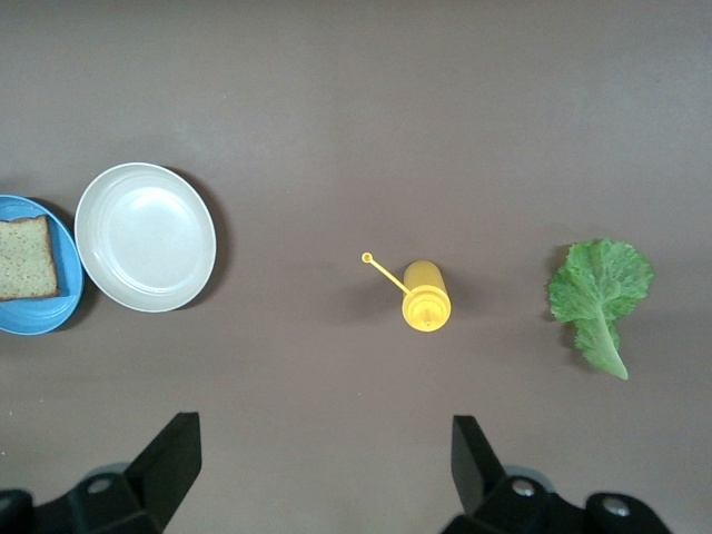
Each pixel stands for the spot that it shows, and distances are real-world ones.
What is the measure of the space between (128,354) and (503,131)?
598mm

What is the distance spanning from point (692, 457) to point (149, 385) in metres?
0.760

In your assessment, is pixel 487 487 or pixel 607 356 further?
pixel 607 356

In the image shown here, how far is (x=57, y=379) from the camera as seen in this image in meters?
0.650

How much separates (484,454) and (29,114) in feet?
2.317

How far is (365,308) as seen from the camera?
57.4 cm

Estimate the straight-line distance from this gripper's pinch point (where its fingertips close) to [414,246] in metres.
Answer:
0.405

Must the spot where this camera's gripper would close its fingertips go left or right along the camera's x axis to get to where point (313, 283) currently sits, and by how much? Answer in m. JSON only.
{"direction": "left", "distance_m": 0.050}

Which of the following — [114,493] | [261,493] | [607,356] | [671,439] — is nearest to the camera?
[114,493]

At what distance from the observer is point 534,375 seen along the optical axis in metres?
0.568

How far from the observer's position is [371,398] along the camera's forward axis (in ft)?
1.966

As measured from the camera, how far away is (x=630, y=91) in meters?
0.488

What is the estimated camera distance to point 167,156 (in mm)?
563

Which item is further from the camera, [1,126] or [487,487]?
[1,126]

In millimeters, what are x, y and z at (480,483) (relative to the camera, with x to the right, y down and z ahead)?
(32, 57, 114)

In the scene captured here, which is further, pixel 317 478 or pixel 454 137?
pixel 317 478

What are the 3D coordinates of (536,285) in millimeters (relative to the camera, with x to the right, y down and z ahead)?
(226, 21, 544)

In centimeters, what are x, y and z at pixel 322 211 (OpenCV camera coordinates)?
(-4.7, -7.3, 55.5)

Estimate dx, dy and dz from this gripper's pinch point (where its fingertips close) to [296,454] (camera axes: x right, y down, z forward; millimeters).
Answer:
(-81, 213, 466)

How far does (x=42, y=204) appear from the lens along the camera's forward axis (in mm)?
595

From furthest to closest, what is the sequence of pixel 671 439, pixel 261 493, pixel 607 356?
pixel 261 493
pixel 671 439
pixel 607 356

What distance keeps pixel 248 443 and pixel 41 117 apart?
1.754ft

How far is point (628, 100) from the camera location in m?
0.490

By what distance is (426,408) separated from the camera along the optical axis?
59.3 centimetres

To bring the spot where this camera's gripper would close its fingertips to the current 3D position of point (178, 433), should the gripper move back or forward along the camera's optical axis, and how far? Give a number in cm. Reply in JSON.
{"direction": "back", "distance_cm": 3.1}

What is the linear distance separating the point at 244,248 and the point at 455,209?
0.281m

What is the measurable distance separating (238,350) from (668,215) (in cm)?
57.7
